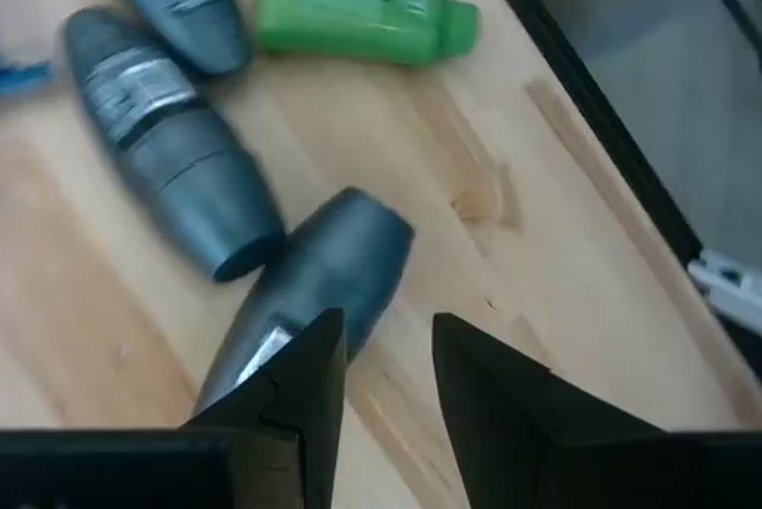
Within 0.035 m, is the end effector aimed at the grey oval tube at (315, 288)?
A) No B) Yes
B
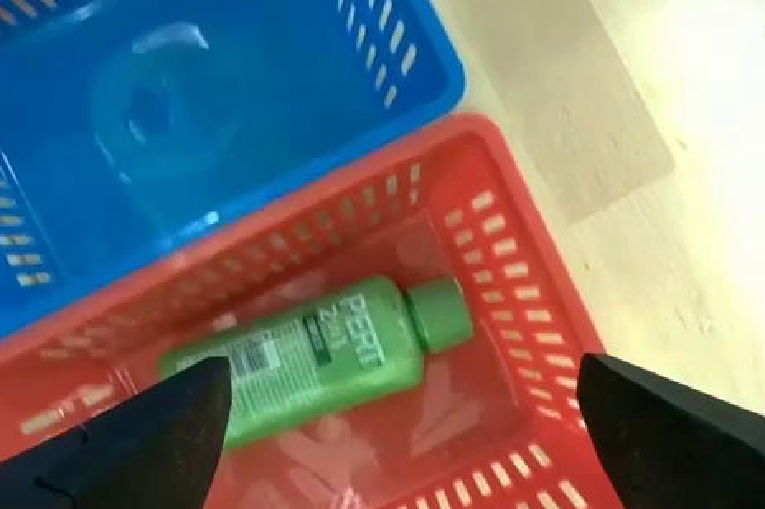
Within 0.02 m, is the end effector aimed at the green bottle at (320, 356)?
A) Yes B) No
B
